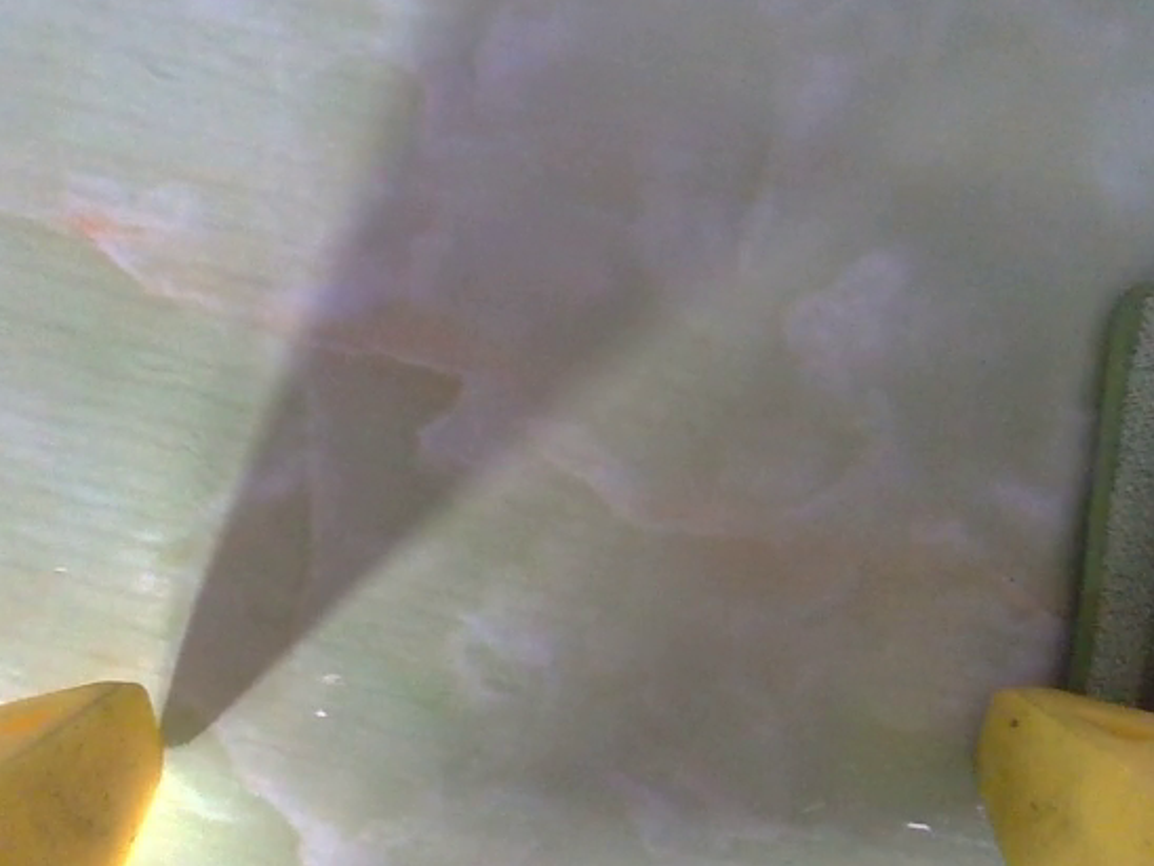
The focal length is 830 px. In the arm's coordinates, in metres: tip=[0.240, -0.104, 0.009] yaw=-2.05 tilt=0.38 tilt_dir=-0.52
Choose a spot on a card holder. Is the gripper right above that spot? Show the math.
Card holder: pixel (1146, 483)
Where the gripper would land: (565, 677)
Offset right in the image ≈ 0.063 m
Offset up in the image ≈ 0.024 m
Image right, in the arm's axes = (cos(yaw), sin(yaw)) = (cos(-2.05), sin(-2.05)) = (-0.461, -0.887)
Image up, in the arm's axes = (-sin(yaw), cos(yaw)) = (0.887, -0.461)
Move = offset right × image right + offset up × image up = 0.063 × (-0.461, -0.887) + 0.024 × (0.887, -0.461) = (-0.008, -0.067) m
Goal = tip + move = (0.240, -0.104) + (-0.008, -0.067) = (0.232, -0.171) m
Distance to move = √((-0.008)² + (-0.067)²) = 0.067 m
Lined up (within 0.02 m)? 0.067 ≥ 0.02, so no
